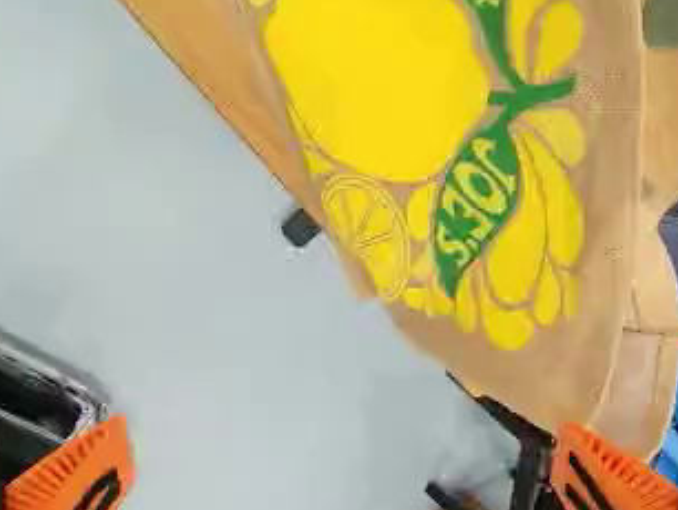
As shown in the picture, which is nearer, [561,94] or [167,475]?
[561,94]

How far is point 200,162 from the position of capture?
3.688ft

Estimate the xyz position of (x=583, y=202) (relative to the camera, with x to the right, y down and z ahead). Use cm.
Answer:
(14.0, -2.9, 31.0)

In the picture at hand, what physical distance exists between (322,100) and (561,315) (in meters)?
0.248

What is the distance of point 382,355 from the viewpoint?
1.434m

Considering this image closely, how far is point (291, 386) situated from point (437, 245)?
101.5 cm

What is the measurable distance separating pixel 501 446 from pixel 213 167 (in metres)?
1.308

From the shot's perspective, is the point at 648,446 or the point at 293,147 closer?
the point at 648,446

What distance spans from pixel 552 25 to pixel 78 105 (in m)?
0.947

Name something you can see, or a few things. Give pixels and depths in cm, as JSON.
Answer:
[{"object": "bag", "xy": [388, 76], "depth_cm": 39.4}]

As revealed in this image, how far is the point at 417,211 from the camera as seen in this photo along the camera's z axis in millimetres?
429

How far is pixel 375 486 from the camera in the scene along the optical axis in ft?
5.141

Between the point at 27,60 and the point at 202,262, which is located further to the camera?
the point at 202,262

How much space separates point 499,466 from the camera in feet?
5.792

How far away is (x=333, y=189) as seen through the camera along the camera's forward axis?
47.9cm

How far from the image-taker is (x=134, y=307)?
1148 millimetres

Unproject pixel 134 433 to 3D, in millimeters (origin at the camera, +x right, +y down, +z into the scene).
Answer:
(-493, 426, 1229)

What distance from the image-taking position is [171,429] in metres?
1.261
